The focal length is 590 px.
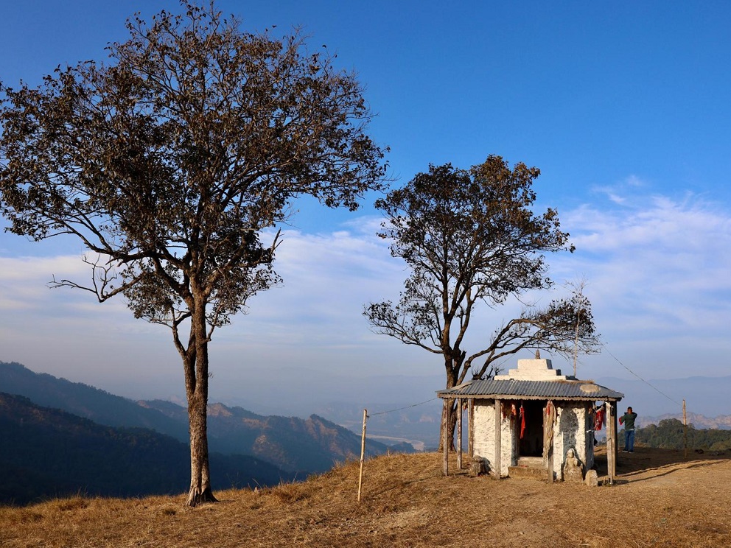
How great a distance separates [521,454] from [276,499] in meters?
11.2

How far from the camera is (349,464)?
27917 millimetres

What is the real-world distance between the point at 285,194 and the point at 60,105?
28.5 feet

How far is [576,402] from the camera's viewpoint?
22.6 m

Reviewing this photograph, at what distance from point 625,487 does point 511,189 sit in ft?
48.6

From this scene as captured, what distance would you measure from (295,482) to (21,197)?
50.9 feet

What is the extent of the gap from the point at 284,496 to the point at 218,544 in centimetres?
660

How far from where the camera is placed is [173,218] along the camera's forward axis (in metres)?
21.5

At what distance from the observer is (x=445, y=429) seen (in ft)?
84.4

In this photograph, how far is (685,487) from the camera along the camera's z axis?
20017mm

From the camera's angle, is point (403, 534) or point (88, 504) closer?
point (403, 534)

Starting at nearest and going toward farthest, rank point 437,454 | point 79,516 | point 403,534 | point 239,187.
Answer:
point 403,534 < point 79,516 < point 239,187 < point 437,454

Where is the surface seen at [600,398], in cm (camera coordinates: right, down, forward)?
(846, 447, 2136)

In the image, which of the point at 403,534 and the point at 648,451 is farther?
the point at 648,451

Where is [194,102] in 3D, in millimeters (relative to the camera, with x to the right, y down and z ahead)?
(-6252, -6306, 21522)

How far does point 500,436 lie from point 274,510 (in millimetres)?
9052

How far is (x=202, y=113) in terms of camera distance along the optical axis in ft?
70.6

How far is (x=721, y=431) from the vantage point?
238 ft

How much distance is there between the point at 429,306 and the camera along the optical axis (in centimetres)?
3195

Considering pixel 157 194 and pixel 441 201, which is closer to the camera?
pixel 157 194

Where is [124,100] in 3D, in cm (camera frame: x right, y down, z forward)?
(-858, -617, 2085)

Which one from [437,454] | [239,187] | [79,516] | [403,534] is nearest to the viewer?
[403,534]

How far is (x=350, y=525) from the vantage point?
664 inches
